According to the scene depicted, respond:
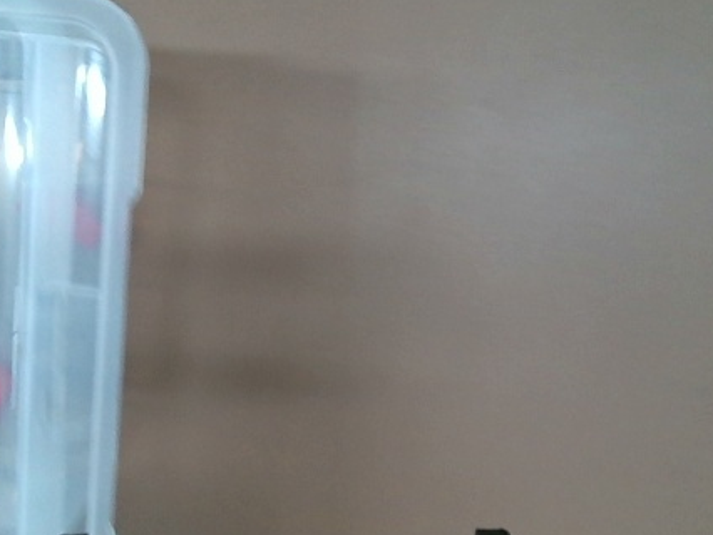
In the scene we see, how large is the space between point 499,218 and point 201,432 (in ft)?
0.97

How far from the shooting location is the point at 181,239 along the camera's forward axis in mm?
514

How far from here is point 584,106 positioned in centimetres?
48.1

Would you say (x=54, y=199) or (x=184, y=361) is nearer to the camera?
(x=54, y=199)

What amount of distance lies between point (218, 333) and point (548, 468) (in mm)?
285

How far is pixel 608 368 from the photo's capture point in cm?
50.0

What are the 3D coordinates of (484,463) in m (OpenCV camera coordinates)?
(0.103, 0.158, 0.516)

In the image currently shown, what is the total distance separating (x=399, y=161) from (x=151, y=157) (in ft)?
0.64

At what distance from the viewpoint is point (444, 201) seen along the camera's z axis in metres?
0.50

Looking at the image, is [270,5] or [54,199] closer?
[54,199]

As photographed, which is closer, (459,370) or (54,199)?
(54,199)

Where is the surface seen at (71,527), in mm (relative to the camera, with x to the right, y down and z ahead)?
(-178, 162, 385)

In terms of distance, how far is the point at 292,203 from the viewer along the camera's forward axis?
50.4 centimetres

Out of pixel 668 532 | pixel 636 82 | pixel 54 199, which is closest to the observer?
pixel 54 199

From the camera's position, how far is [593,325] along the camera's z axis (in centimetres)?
49.7

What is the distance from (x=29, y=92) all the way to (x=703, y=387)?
50.0cm

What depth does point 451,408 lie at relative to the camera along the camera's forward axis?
51.3 cm

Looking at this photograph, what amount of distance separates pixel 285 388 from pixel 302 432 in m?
0.04

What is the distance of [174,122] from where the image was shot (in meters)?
0.50

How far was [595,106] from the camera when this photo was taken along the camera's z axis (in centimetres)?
48.0

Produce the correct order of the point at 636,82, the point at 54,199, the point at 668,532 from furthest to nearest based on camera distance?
1. the point at 668,532
2. the point at 636,82
3. the point at 54,199

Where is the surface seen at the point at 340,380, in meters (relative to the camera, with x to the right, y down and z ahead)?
(-0.013, 0.091, 0.517)

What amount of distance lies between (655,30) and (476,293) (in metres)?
0.22
